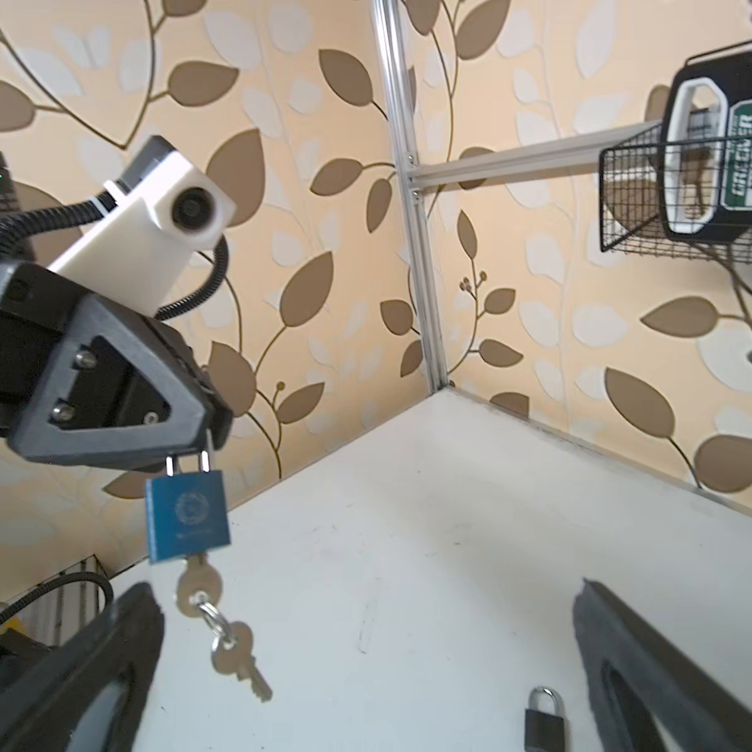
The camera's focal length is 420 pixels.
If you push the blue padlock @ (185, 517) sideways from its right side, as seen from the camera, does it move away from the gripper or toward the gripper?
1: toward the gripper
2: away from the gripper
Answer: 2: away from the gripper
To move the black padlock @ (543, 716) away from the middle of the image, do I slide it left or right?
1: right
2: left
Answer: 1: right
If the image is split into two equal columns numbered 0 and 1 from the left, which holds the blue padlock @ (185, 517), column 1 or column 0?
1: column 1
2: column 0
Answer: 2: column 0
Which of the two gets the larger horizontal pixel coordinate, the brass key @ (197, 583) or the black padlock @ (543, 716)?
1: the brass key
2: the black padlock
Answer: 2: the black padlock
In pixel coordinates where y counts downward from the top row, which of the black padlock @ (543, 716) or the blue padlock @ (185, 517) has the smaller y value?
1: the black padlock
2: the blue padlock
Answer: 2: the blue padlock
